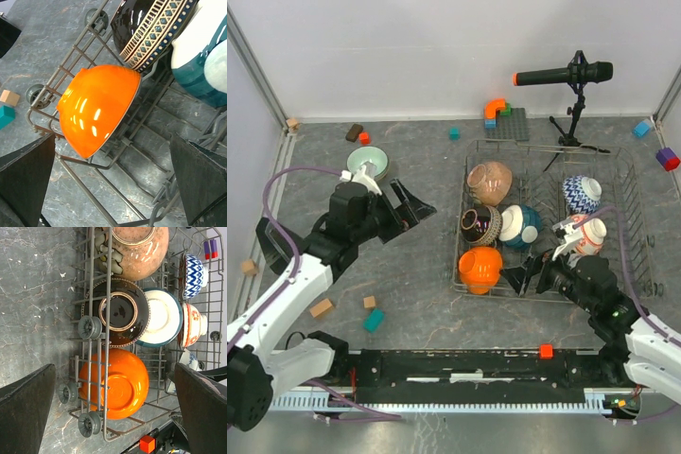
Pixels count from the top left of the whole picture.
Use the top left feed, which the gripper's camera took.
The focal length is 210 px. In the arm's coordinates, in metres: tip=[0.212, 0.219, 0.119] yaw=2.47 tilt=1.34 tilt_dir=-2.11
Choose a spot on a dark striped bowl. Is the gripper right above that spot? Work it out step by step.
Dark striped bowl: at (153, 26)
Going straight down, the gripper lands at: (159, 162)
Offset right in the picture ≈ 0.035 m, after correcting for the viewing angle (in raw pixels, the point is left of the landing spot)
Offset up in the picture ≈ 0.108 m
Picture right, in the arm's axes = (cos(yaw), sin(yaw)) = (cos(2.47), sin(2.47)) = (-0.783, 0.622)
Picture up, in the arm's axes = (-sin(yaw), cos(yaw)) = (-0.622, -0.783)
Move = offset right × picture right + offset up × picture up = 0.035 × (-0.783, 0.622) + 0.108 × (-0.622, -0.783) = (-0.095, -0.063) m
Goal = tip + move = (0.212, 0.219) + (-0.095, -0.063) = (0.117, 0.156) m
Length of the move = √((-0.095)² + (-0.063)²) = 0.114 m
Lined up (within 0.02 m)? 0.114 ≥ 0.02, so no
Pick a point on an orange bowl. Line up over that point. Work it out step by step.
Orange bowl: at (97, 108)
Going straight down, the gripper lands at: (159, 162)
Offset right in the picture ≈ -0.026 m
Offset up in the picture ≈ 0.037 m
Picture right, in the arm's axes = (cos(yaw), sin(yaw)) = (cos(2.47), sin(2.47)) = (-0.783, 0.622)
Picture up, in the arm's axes = (-sin(yaw), cos(yaw)) = (-0.622, -0.783)
Move = offset right × picture right + offset up × picture up = -0.026 × (-0.783, 0.622) + 0.037 × (-0.622, -0.783) = (-0.003, -0.045) m
Goal = tip + move = (0.212, 0.219) + (-0.003, -0.045) = (0.209, 0.174) m
Length of the move = √((-0.003)² + (-0.045)²) = 0.045 m
Lined up before moving (within 0.02 m)? 0.045 ≥ 0.02, so no
